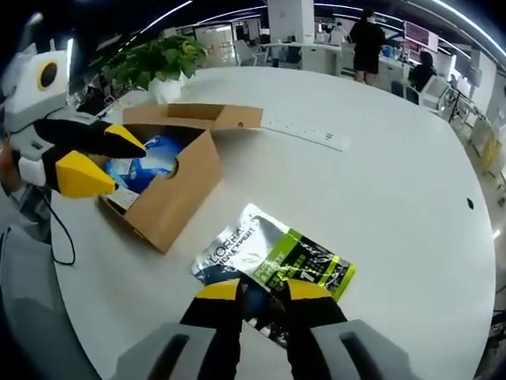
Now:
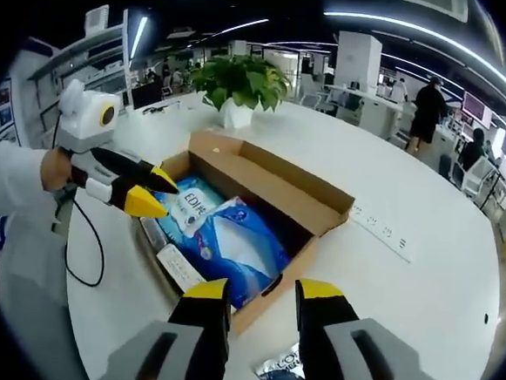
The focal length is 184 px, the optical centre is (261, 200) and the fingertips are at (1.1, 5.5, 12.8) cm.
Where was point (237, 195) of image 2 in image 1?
[159, 136]
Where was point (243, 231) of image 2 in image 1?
[157, 151]
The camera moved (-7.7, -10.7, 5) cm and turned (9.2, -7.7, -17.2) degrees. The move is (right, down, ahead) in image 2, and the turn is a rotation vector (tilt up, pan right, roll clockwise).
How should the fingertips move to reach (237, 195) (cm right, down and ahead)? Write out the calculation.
Match in image 1: (159, 136)
Lens distortion: too large to triangulate
Estimated depth ≈ 27.4 cm
Right of the camera = (x - centre x) * depth / focal length = (237 - 261) * 27.4 / 184 = -3.6 cm
Down from the camera = (y - centre y) * depth / focal length = (195 - 200) * 27.4 / 184 = -0.7 cm
From the fingertips = (right, down, depth) - fingertips = (-3.6, -0.7, 27.4) - (1.1, 5.5, 12.8) = (-4.7, -6.2, 14.6) cm
If I closed now, would that point be between the fingertips? no
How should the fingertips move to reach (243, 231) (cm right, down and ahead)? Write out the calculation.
Match in image 1: (157, 151)
Lens distortion: too large to triangulate
Estimated depth ≈ 21.1 cm
Right of the camera = (x - centre x) * depth / focal length = (243 - 261) * 21.1 / 184 = -2.1 cm
Down from the camera = (y - centre y) * depth / focal length = (231 - 200) * 21.1 / 184 = 3.6 cm
From the fingertips = (right, down, depth) - fingertips = (-2.1, 3.6, 21.1) - (1.1, 5.5, 12.8) = (-3.2, -1.9, 8.3) cm
If I closed now, would that point be between the fingertips? no
